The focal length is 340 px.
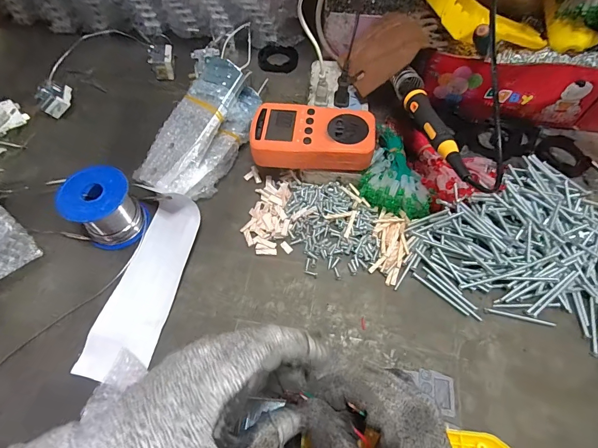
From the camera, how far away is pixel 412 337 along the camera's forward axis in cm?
31.7

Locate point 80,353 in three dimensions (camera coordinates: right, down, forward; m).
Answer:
(-0.194, 0.115, 0.303)

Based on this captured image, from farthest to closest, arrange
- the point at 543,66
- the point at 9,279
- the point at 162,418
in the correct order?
the point at 543,66, the point at 9,279, the point at 162,418

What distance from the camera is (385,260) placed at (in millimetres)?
347

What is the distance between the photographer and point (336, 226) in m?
0.370

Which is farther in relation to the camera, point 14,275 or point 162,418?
point 14,275

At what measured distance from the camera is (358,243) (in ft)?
1.173

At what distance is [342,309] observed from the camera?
331 millimetres

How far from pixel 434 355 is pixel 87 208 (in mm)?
345

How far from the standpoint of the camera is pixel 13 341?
30.9 cm

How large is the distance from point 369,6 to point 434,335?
427mm

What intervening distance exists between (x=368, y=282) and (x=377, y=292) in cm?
1.3

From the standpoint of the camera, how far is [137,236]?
0.364m

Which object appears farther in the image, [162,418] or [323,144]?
[323,144]

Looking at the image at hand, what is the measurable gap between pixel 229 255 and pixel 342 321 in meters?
0.132

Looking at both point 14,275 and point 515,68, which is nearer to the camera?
point 14,275

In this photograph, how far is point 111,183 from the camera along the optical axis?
12.89 inches

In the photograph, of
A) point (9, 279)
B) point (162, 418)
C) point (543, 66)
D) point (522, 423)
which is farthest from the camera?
point (543, 66)

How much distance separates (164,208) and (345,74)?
255 millimetres

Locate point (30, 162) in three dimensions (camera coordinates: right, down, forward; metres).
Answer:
(-0.327, -0.075, 0.417)

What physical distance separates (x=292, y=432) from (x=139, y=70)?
484 mm

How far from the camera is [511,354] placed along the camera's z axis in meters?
0.309

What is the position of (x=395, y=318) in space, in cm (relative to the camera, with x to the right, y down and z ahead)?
(9.2, 9.0, 32.6)
